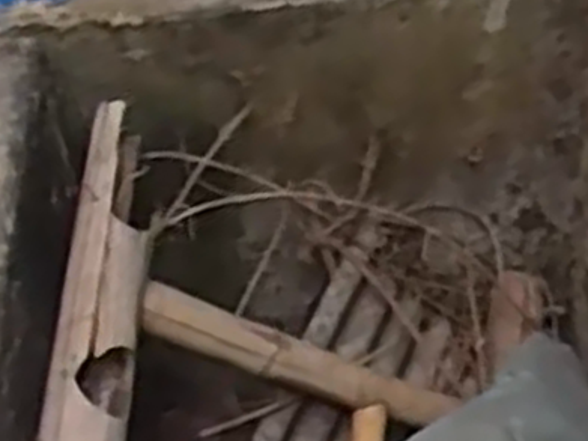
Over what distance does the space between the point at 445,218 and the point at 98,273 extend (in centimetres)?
57.2

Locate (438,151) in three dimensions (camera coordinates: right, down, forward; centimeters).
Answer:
(18.3, -8.8, 143.8)

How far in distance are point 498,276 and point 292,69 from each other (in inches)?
18.29

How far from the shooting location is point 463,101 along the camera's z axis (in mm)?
1369

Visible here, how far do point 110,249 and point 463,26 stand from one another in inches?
18.30

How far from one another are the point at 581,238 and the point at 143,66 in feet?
2.237

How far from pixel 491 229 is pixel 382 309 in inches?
7.68

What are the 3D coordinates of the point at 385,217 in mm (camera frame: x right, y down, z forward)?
(122, -4, 1509)

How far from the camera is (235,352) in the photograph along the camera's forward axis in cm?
122.2

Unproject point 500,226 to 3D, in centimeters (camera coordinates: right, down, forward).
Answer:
(29.0, 0.9, 160.1)

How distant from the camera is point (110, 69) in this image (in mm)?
1290

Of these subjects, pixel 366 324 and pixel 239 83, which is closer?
pixel 239 83

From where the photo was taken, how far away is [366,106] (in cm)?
135.8

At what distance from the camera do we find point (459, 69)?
52.06 inches

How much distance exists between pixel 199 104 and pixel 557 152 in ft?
1.549

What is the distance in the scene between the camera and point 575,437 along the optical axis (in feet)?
3.997

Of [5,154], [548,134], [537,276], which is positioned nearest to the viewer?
[5,154]

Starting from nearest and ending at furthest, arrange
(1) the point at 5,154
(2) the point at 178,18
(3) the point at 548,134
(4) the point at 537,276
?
(1) the point at 5,154 < (2) the point at 178,18 < (3) the point at 548,134 < (4) the point at 537,276

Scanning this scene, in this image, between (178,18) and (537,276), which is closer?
(178,18)

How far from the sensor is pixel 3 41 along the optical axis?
1.247 m

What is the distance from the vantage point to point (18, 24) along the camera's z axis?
1.232 metres

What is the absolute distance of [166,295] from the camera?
1.183 meters

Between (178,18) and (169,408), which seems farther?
(169,408)
